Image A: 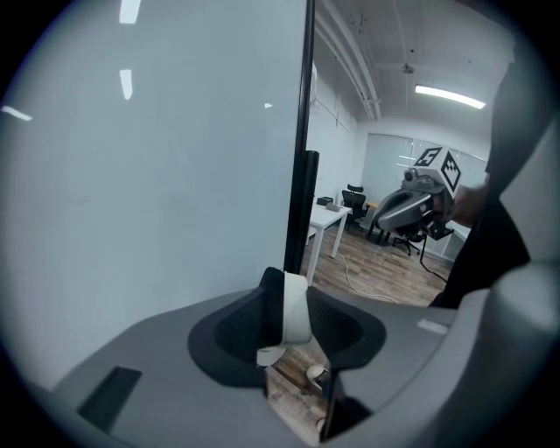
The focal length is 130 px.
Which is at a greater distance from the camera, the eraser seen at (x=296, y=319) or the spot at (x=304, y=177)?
the spot at (x=304, y=177)
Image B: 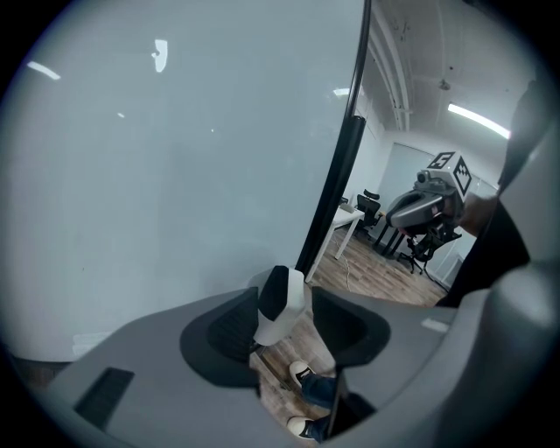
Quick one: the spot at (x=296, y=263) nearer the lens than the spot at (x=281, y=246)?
no
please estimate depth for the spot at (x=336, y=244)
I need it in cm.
about 217.9 centimetres
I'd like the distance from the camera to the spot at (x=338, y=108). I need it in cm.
about 11.0 centimetres
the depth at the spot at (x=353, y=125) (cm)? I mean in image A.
about 230.8 centimetres
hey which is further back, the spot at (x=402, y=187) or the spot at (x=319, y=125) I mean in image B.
the spot at (x=402, y=187)
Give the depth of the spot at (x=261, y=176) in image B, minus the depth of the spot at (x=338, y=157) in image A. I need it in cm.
-207.8 centimetres
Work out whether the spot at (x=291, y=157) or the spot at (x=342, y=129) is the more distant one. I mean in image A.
the spot at (x=342, y=129)
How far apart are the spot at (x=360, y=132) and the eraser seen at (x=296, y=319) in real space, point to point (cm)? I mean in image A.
about 389.8 centimetres
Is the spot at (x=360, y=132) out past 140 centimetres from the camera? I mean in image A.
yes
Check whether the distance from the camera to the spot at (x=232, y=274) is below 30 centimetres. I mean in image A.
yes
